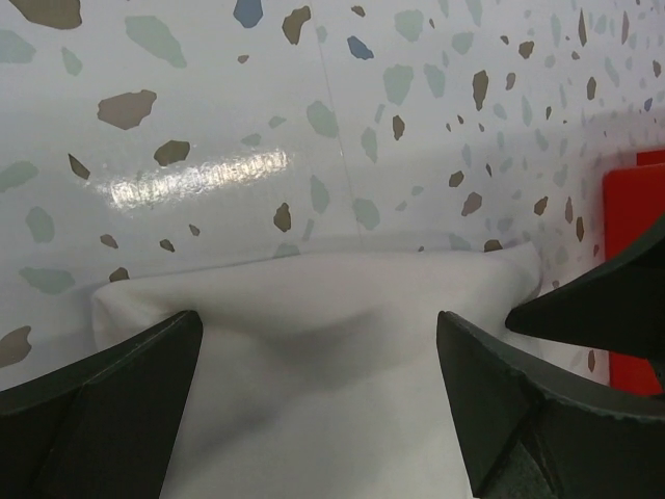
Give me the difference in range between point 569,63 and point 304,286, the first being farther. I need it in mm. Number only.
127
Tell me the distance from the viewpoint to point 15,141. I need it in mm. Number only.
127
Determine the distance from point 403,121 to point 136,260. I need it in mm. Number only.
147
So how far away from us is point 136,260 in this picture in mm? Number only.
148
Which is the more distant of point 403,121 and point 628,90?
point 628,90
Please tell me the depth of point 372,362 as seen from the camera. I need it in mm. Number only.
194
For the log: distance between point 304,286 and point 372,362 in mm? Number only.
53
In three-dimensional space, how far apart are point 628,90 and point 15,141 in mm? Number only.
441
